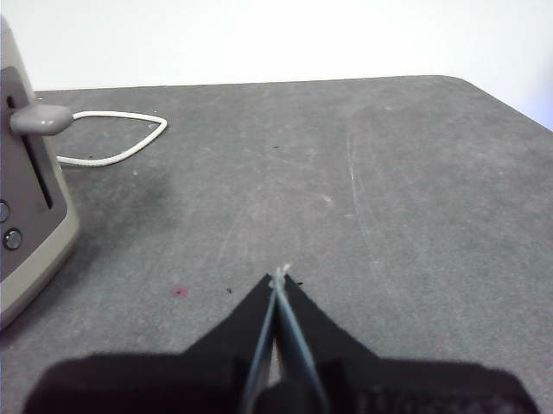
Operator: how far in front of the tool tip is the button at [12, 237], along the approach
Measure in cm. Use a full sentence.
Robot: Ignoring sideways offset, the button at [12, 237] is ahead of the fingertips along the tool axis by 10.1 cm.
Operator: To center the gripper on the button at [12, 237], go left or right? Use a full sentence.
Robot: To reach the button at [12, 237], the hand has to go left.
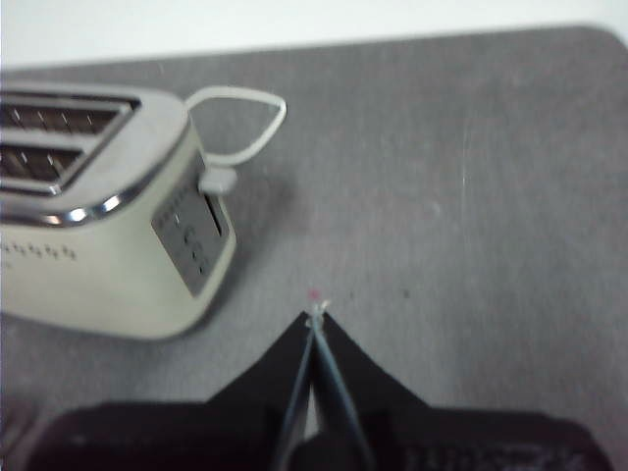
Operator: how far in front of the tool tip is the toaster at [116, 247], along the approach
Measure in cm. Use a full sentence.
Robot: Ignoring sideways offset, the toaster is ahead of the fingertips along the tool axis by 16.0 cm.
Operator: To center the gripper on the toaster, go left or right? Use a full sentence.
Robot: To reach the toaster, the hand has to go left.
